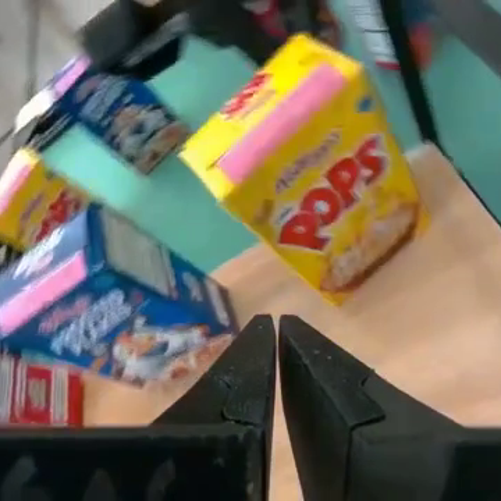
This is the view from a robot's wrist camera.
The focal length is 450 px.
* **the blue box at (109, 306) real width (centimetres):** 8
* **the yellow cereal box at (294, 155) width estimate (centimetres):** 7
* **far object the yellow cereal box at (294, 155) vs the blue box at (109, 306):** blue box
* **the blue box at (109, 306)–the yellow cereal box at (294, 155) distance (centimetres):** 11
